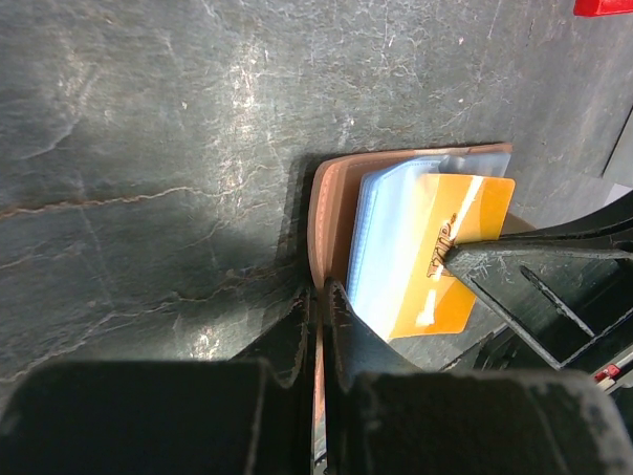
depth from camera for point 113,70
Measure in mm. No need to be exact. Write numbers in words. -> seventy-nine millimetres
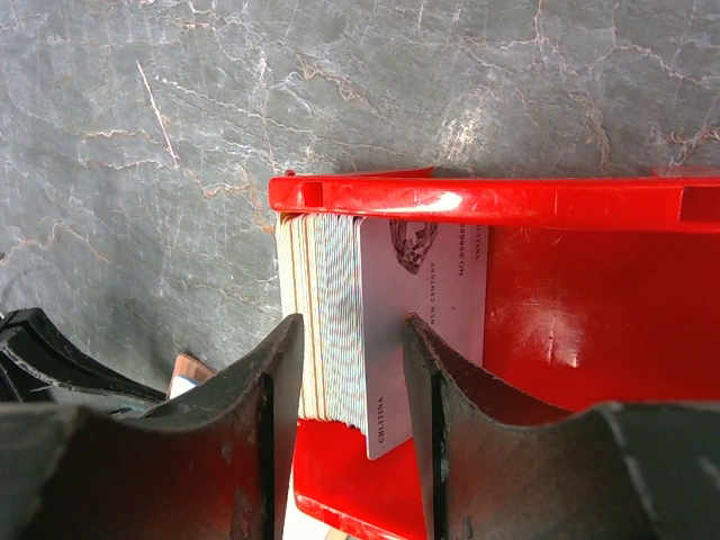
depth from camera for point 671,430
Measure in mm. No need to be exact. Write numbers in words. -> thirty-three millimetres
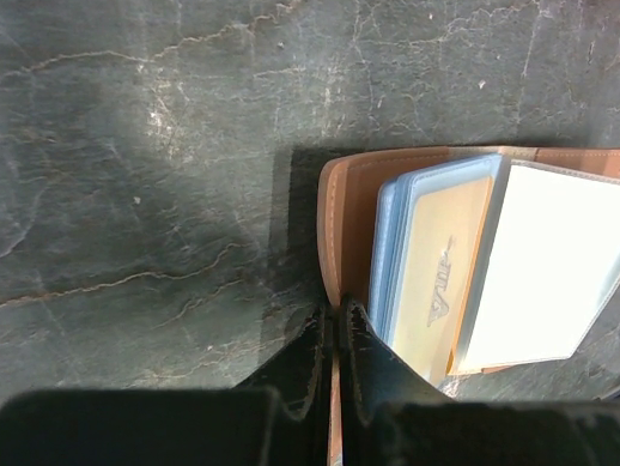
depth from camera for point 71,16
Measure in mm. No need to be exact. Write numbers in words. -> ninety-three millimetres
